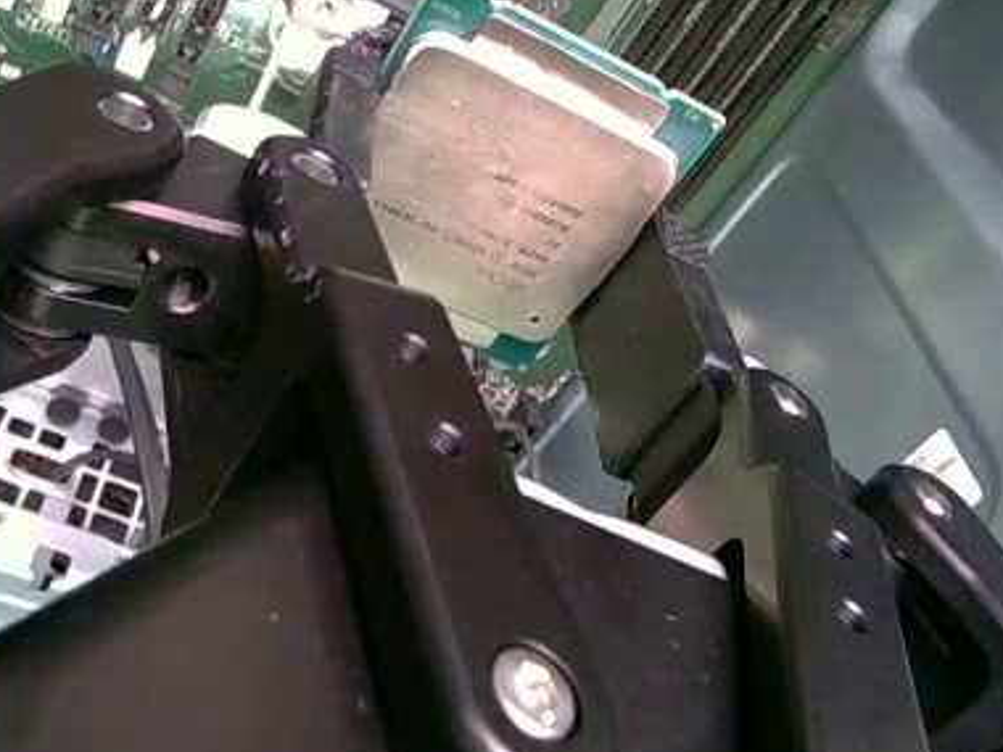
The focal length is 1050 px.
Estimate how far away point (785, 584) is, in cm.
8.7
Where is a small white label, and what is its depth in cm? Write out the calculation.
Pixel: (943, 452)
Endpoints: (923, 444), (979, 500)
Size in pixels = sqrt((979 - 923)^2 + (500 - 444)^2) = 79 px
Physical size: about 1.3 cm
Distance = focal length * physical size / size in pixels = 1050 * 1.3 / 79 = 17.3 cm
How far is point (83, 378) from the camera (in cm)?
32.9
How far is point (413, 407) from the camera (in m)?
0.081
